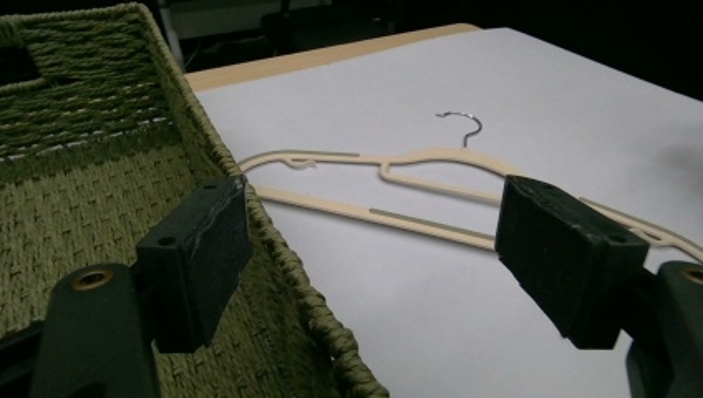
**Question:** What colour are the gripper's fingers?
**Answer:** Black or very dark grey.

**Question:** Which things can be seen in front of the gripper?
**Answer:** There is a woven basket, a clothes hanger and a table.

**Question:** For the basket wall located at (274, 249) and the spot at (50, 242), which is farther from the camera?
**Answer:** The spot at (50, 242)

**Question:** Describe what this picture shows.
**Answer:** A gripper's two dark fingers reach over a white tabletop where a beige clothes hanger lies beside a green woven basket.

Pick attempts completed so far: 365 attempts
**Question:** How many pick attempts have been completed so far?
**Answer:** 365 attempts have been completed so far.

